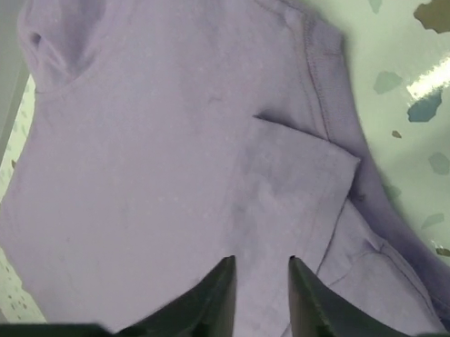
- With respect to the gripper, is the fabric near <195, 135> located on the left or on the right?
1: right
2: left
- 2
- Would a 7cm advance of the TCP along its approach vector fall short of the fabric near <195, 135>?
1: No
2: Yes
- 2
